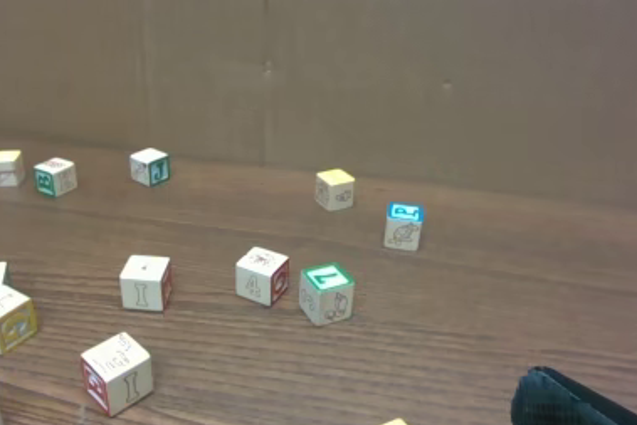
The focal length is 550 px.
Input: If the white cube at (118, 372) were shoved straight away from the green-lettered cube at (328, 286), which way would it slide in the camera's view, right or left?
Output: left
Input: From the camera's view, the white cube at (118, 372) is on which side of the yellow-rimmed cube at (335, 183): right or left?
Output: left
